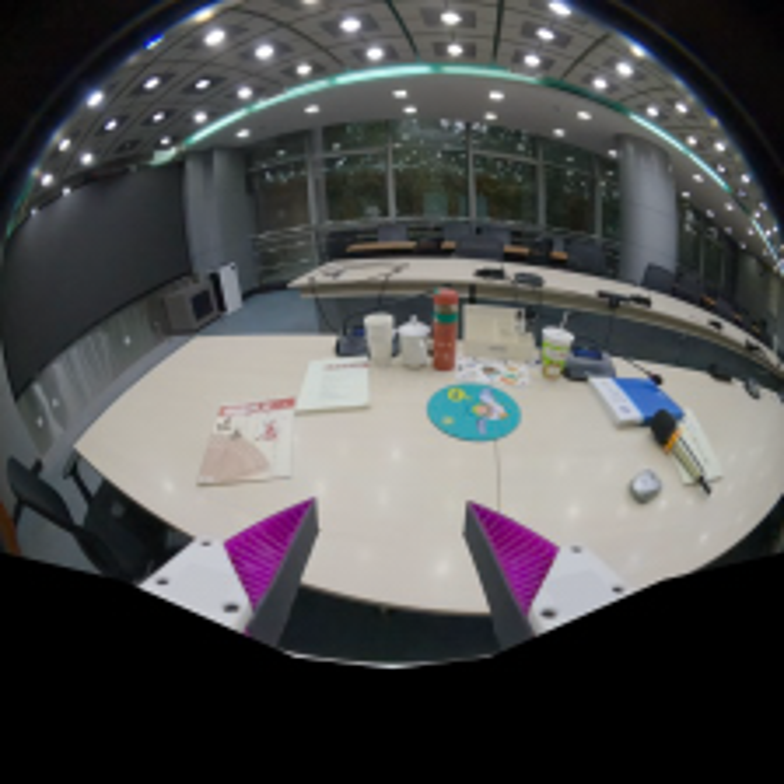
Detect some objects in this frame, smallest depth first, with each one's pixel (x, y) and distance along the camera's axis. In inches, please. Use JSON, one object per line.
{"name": "red and white magazine", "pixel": [250, 439], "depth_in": 25.1}
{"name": "blue book", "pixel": [631, 400], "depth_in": 25.2}
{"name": "round teal mat", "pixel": [463, 411], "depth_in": 27.3}
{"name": "white cup", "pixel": [554, 341], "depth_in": 28.2}
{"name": "red cylindrical bottle", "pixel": [446, 302], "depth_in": 29.7}
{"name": "white notebook", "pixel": [341, 383], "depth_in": 31.9}
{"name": "white teapot", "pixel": [414, 334], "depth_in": 32.0}
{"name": "white cup", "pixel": [379, 330], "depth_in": 32.3}
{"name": "black chair", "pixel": [477, 246], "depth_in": 102.1}
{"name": "black chair", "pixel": [540, 253], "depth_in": 104.1}
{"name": "black chair", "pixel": [589, 260], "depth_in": 105.2}
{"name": "black chair", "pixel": [386, 232], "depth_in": 166.4}

